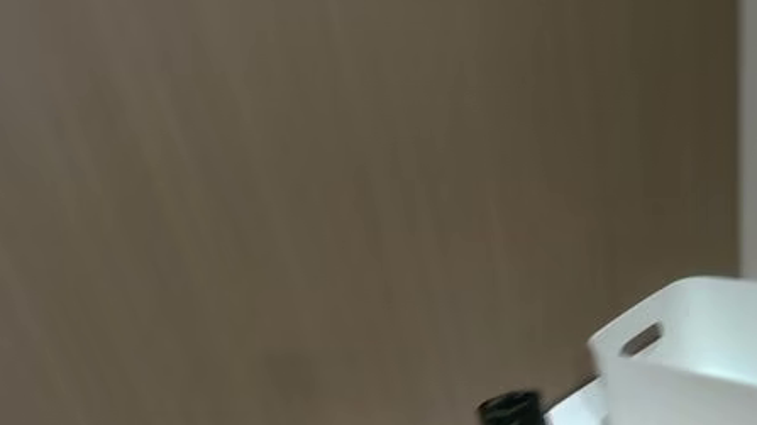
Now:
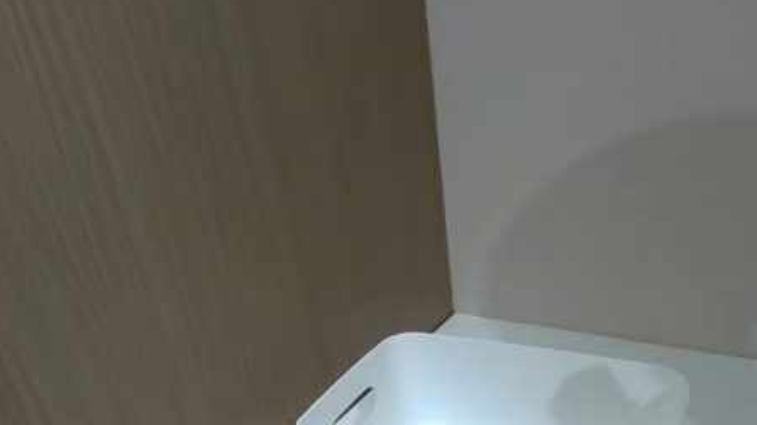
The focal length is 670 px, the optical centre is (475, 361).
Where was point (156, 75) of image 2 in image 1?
[511, 37]
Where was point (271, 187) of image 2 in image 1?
[588, 138]
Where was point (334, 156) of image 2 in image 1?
[643, 116]
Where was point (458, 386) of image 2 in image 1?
[743, 332]
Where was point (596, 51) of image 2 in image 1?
out of view
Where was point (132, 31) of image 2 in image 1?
[498, 1]
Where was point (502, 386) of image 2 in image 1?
out of view
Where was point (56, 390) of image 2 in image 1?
[416, 281]
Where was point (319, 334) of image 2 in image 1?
[613, 278]
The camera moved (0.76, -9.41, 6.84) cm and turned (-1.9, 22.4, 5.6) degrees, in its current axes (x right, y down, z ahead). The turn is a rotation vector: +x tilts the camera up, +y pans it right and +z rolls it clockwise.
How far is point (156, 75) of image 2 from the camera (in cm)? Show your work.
In image 1: (511, 37)
Lens distortion: small
With the camera's turn undone = (511, 37) rotated by (1.9, -22.4, -5.6) degrees = (201, -3)
Shift in y = -3 - 75 = -78 px
Pixels from centre = -3 - 361 = -364 px
Depth = (focal length · move down - pixels from centre · move ahead) / shift = (670 · (-9.41) - (-364) · 6.84) / (-78) = (-6304.7 - (-2489.76)) / (-78) = -3814.94 / (-78) = 48.9 cm
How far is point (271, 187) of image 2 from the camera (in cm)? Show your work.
In image 1: (588, 138)
Lens distortion: small
With the camera's turn undone = (588, 138) rotated by (1.9, -22.4, -5.6) degrees = (298, 111)
Shift in y = 111 - 187 = -76 px
Pixels from centre = 111 - 361 = -250 px
Depth = (focal length · move down - pixels from centre · move ahead) / shift = (670 · (-9.41) - (-250) · 6.84) / (-76) = (-6304.7 - (-1710)) / (-76) = -4594.7 / (-76) = 60.5 cm
